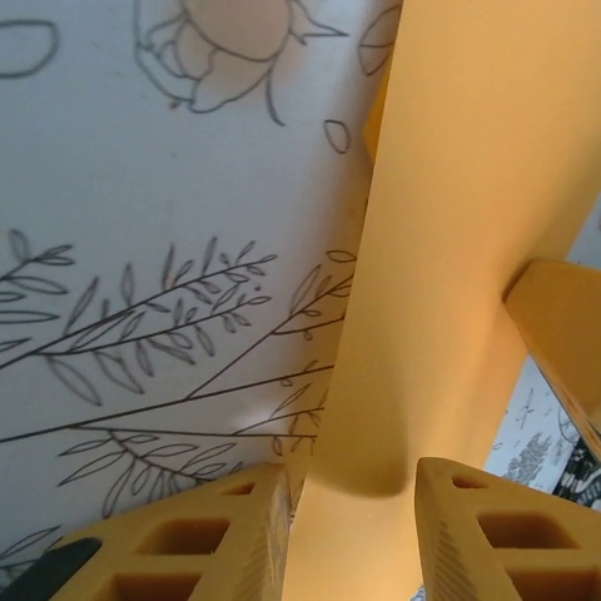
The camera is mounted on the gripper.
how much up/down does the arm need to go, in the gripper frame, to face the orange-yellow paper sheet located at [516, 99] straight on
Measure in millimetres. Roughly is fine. Up 66 mm.
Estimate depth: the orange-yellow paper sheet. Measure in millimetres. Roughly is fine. 95 mm.
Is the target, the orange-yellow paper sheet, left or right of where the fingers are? Right.
